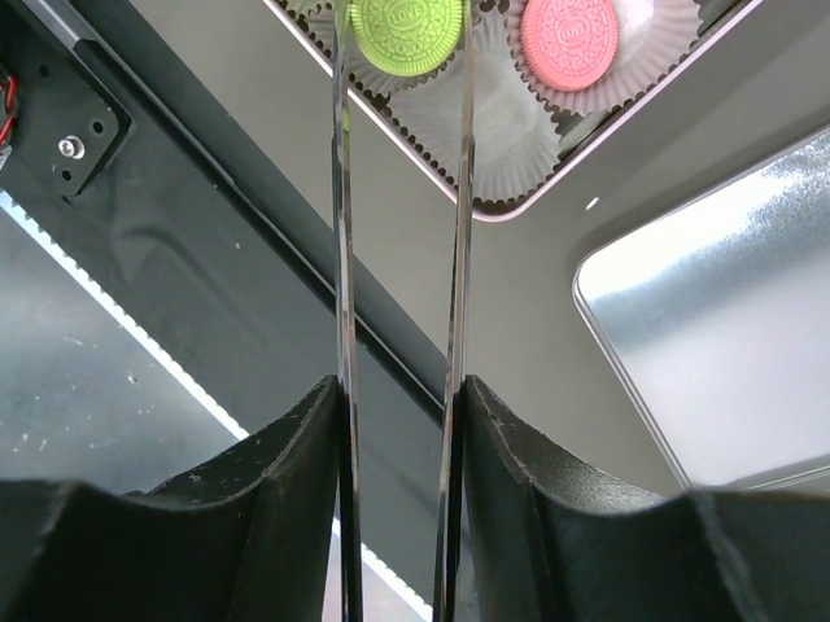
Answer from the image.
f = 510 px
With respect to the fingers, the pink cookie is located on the right.
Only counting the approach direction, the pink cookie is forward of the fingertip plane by one hundred thirty-five millimetres.
